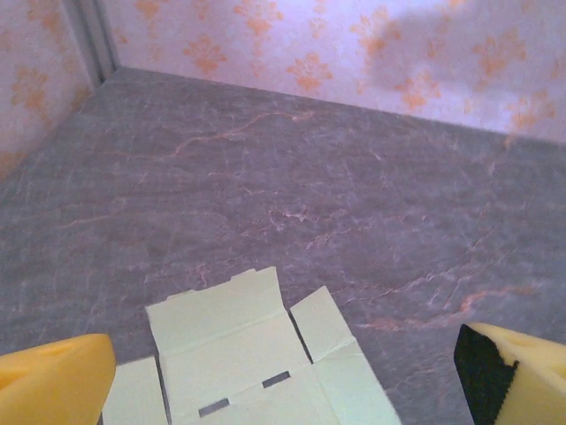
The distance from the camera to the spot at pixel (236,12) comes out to 42.1 centimeters.
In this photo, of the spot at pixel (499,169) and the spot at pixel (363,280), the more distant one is the spot at pixel (499,169).
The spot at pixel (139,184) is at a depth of 35.4 centimeters.
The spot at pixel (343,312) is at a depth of 28.1 centimeters.
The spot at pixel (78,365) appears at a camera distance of 7.9 centimeters.
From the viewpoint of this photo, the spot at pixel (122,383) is 23.1 centimeters away.
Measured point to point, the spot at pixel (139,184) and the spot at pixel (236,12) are 24.3 centimeters apart.
